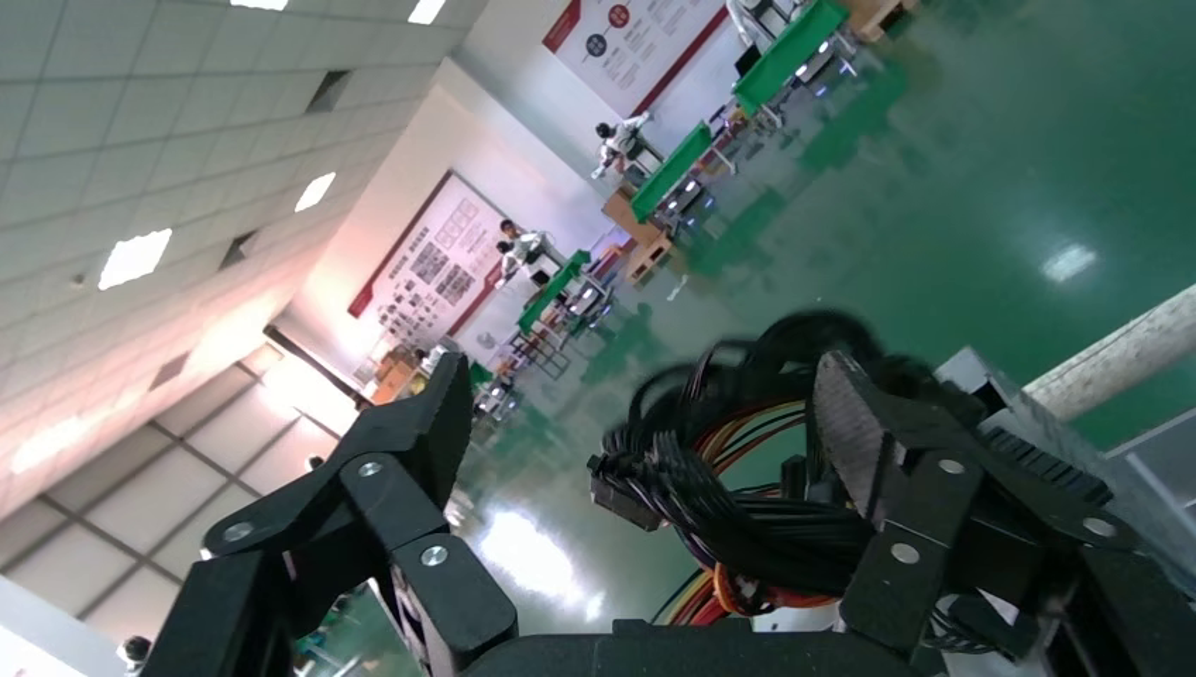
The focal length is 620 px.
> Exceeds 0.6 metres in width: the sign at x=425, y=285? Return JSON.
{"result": true}
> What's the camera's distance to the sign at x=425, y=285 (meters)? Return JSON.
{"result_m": 6.53}
